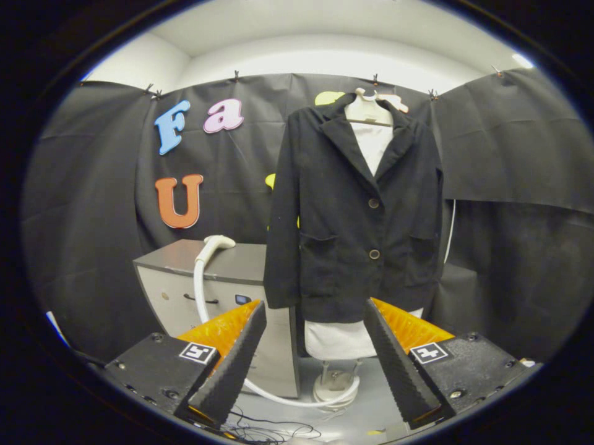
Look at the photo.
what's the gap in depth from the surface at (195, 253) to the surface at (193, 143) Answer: approximately 0.234 metres
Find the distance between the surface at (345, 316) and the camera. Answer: approximately 0.408 metres
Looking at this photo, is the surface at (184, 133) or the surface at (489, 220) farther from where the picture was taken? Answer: the surface at (184, 133)
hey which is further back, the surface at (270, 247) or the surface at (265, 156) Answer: the surface at (265, 156)
